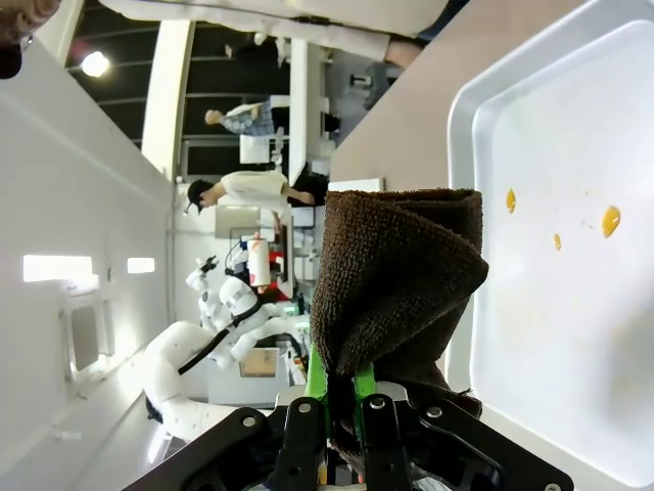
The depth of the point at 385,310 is 12.9cm.
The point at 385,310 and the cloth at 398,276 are 1.3cm apart.
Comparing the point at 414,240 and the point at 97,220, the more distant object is the point at 97,220.
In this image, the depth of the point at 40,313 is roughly 187.7cm.
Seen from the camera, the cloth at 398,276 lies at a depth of 12.7cm.
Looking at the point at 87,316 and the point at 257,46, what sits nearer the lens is the point at 87,316.
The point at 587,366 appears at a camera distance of 23.2cm.
